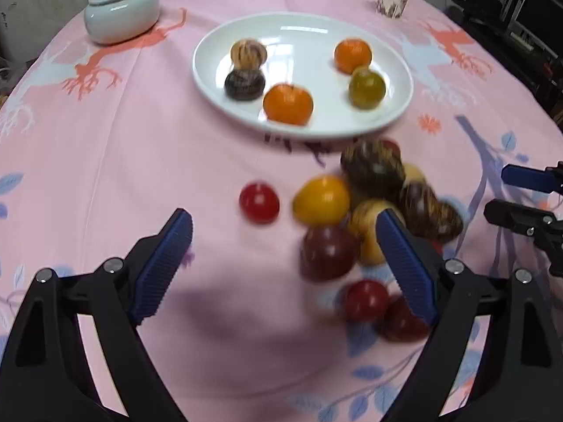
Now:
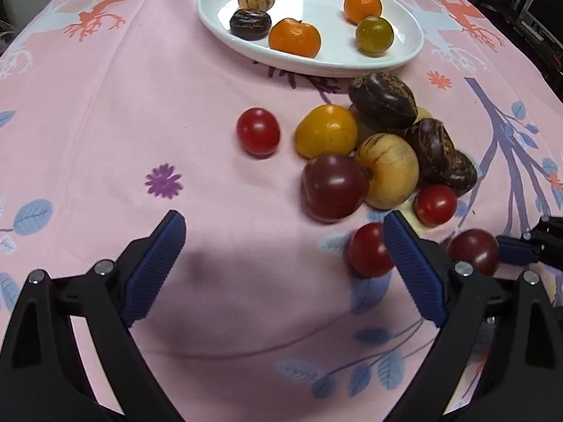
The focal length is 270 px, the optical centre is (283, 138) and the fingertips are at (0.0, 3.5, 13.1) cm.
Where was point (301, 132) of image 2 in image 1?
[299, 201]
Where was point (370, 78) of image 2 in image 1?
[360, 150]
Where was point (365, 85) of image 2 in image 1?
[356, 158]
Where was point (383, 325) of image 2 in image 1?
[376, 363]
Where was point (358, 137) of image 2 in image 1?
[350, 203]
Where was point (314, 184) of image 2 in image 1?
[311, 252]
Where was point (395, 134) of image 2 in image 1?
[384, 199]
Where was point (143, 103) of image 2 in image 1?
[149, 173]
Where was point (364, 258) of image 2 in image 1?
[358, 310]
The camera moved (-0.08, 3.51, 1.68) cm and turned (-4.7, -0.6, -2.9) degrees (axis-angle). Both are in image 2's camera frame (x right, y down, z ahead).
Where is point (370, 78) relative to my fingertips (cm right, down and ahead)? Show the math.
Same point in image 1: (360, 150)
Lens distortion: small
Corrected for the turn = (360, 150) rotated by (4.7, 0.6, 2.9) degrees = (363, 132)
Disparity in y = 132 - 78 = 54 px
Pixels from centre = 132 - 138 = -6 px
Depth = (focal length * move down - pixels from centre * move ahead) / disparity = (270 * 3.51 - (-6) * 1.68) / 54 = (947.7 - (-10.08)) / 54 = 957.78 / 54 = 17.7 cm
Right of the camera ~ 6.0 cm
Down from the camera ~ -4.1 cm
Offset = (right, down, depth) - fingertips = (6.0, -4.1, 17.7) - (0.0, 3.5, 13.1) = (6.0, -7.6, 4.6) cm
Between the fingers? no
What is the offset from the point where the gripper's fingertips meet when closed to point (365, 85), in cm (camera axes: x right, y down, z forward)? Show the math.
Same point in image 1: (356, 158)
Lens distortion: small
Corrected for the turn = (356, 158) rotated by (4.7, 0.6, 2.9) degrees = (358, 140)
Disparity in y = 140 - 85 = 55 px
Pixels from centre = 140 - 138 = 2 px
Depth = (focal length * move down - pixels from centre * move ahead) / disparity = (270 * 3.51 - 2 * 1.68) / 55 = (947.7 - 3.36) / 55 = 944.34 / 55 = 17.2 cm
Right of the camera ~ 5.5 cm
Down from the camera ~ -3.5 cm
Offset = (right, down, depth) - fingertips = (5.5, -3.5, 17.2) - (0.0, 3.5, 13.1) = (5.5, -7.0, 4.1) cm
Between the fingers? no
